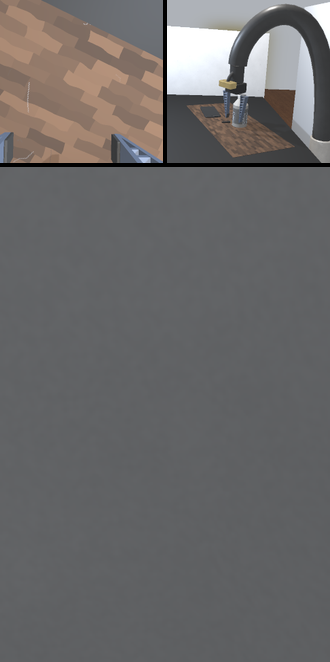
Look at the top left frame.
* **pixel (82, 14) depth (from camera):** 0.19 m
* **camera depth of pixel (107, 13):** 0.20 m
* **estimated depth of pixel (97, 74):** 0.20 m
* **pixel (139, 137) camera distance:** 0.21 m
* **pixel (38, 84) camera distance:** 0.19 m
